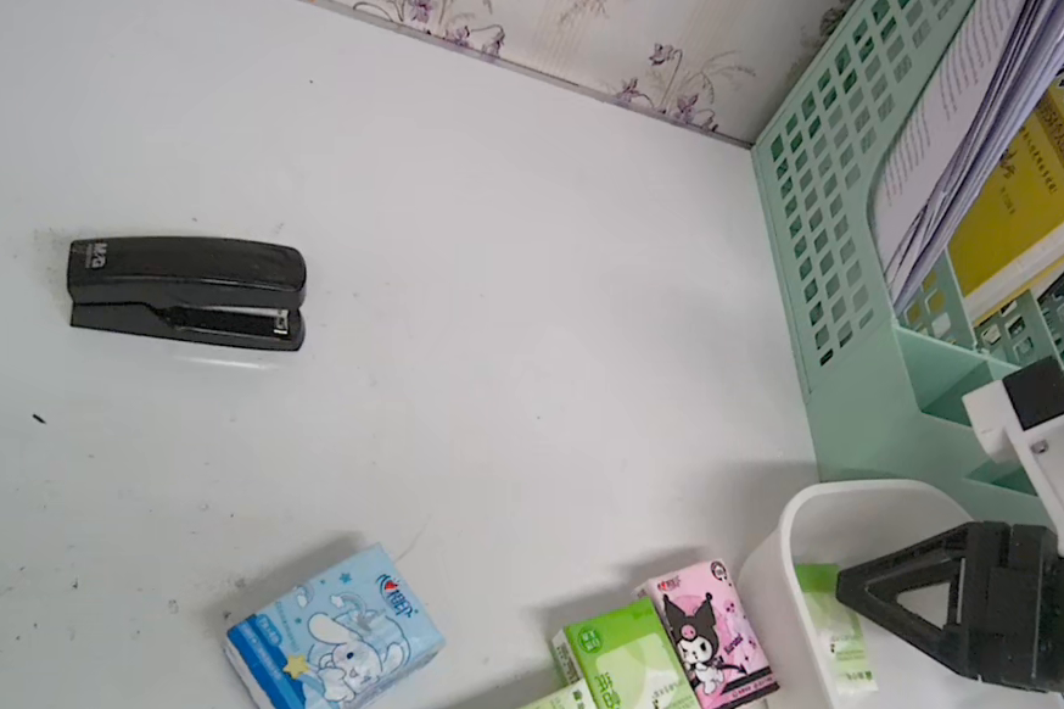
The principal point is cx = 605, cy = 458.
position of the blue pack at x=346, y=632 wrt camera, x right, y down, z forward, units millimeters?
-106, 70, 350
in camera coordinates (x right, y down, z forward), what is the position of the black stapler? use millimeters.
-194, -74, 379
